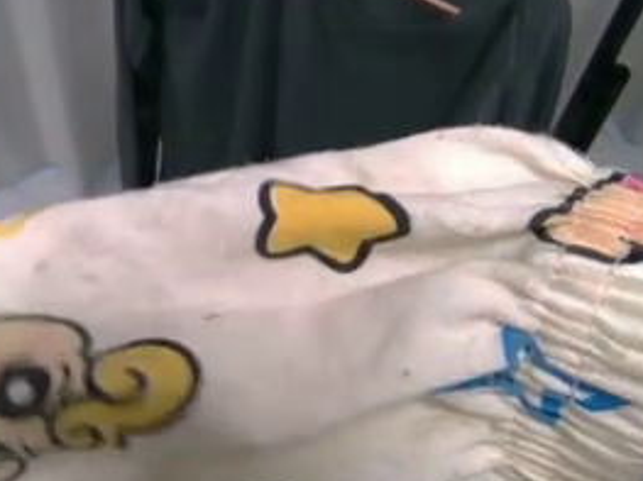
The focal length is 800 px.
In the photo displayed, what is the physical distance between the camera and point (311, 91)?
67.1cm

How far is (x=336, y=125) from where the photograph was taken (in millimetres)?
675

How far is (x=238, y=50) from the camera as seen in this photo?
71.7 centimetres

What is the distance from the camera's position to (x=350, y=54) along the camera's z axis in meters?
0.624

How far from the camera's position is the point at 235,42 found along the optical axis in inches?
28.25

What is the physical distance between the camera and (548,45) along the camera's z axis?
542 millimetres

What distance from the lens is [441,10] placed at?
1.847 ft

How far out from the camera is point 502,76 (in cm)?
56.8

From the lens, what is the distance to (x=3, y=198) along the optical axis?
1.511 meters
